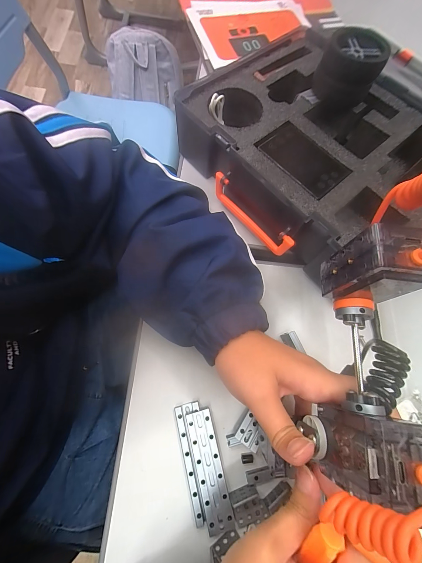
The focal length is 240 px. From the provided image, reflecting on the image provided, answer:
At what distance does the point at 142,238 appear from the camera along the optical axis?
213mm

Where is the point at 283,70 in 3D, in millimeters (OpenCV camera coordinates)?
(93, -271, 307)

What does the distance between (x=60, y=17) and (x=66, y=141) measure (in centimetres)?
182.4

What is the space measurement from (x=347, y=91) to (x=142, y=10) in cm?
177.2

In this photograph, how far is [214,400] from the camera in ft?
0.801

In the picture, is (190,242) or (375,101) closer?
(190,242)

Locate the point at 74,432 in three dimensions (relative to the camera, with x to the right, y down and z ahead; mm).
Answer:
(-193, 213, 337)

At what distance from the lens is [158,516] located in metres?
0.211

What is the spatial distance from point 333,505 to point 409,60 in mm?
682

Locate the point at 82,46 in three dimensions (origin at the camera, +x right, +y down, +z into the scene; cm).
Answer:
(-63.6, -116.5, 118.0)

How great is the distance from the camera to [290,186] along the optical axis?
242 mm

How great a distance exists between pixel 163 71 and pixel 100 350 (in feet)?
3.183

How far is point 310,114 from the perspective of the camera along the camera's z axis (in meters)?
0.284

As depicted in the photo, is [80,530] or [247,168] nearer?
[247,168]

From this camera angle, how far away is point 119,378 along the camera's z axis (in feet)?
1.290

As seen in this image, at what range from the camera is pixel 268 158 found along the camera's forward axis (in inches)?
9.88

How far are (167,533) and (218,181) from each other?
34.5 cm

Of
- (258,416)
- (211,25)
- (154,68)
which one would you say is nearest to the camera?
(258,416)

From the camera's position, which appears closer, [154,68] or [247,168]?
[247,168]

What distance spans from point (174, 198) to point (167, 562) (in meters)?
0.322

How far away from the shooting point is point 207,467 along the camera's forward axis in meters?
0.217

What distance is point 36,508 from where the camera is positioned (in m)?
0.318

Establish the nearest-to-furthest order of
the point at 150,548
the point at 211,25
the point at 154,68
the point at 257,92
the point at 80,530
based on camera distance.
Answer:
the point at 150,548, the point at 257,92, the point at 80,530, the point at 211,25, the point at 154,68
